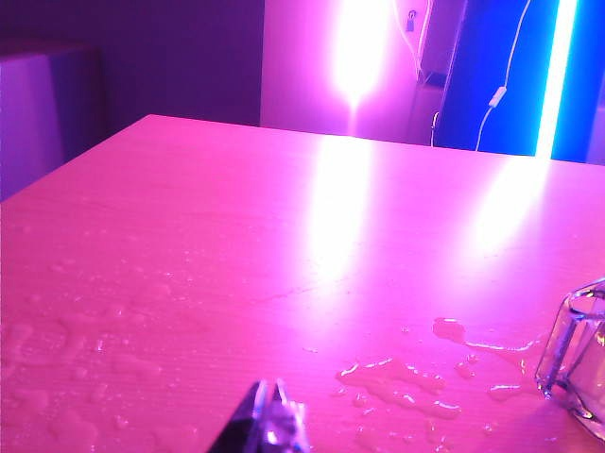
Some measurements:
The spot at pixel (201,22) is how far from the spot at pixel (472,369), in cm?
171.5 centimetres
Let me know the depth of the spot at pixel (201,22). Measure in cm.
167.9 centimetres
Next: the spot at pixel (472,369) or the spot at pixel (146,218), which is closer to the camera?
The spot at pixel (472,369)
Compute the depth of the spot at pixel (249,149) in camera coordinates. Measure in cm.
75.8 centimetres
